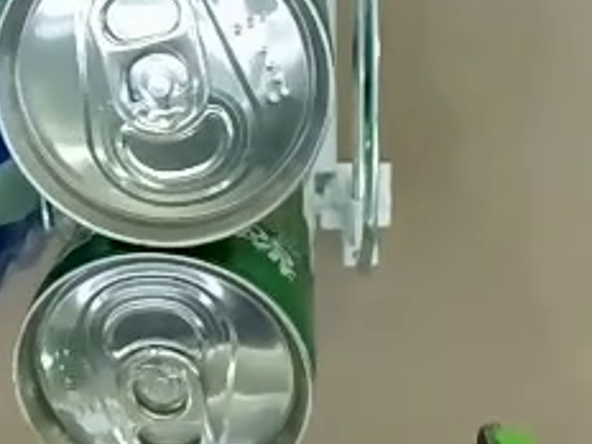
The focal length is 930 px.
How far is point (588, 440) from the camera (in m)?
0.32
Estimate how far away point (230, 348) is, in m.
0.15
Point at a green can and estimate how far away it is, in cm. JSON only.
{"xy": [164, 366], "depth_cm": 15.0}
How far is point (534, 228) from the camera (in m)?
0.29
